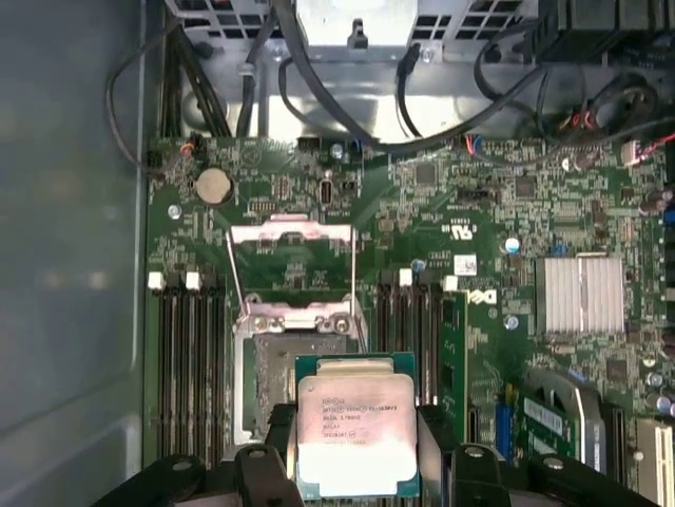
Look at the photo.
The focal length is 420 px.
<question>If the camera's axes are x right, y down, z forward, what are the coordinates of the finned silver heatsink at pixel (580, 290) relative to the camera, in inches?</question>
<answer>(5.4, 0.7, 9.1)</answer>
